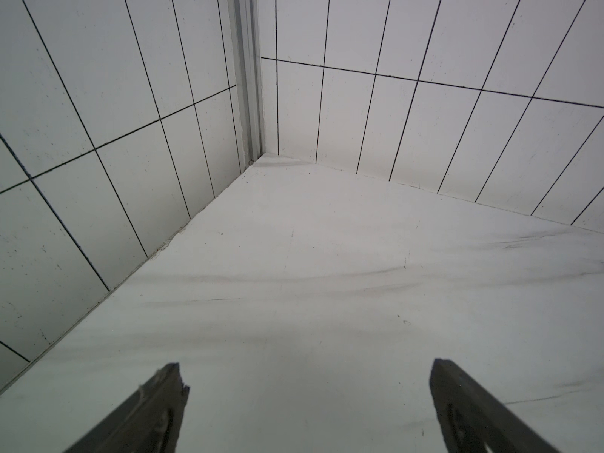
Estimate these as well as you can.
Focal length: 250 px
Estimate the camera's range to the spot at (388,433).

174mm

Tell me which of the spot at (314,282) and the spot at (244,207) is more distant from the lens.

the spot at (244,207)

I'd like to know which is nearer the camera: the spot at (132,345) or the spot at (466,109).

the spot at (132,345)

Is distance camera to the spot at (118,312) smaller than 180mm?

no

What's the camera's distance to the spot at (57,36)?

201mm

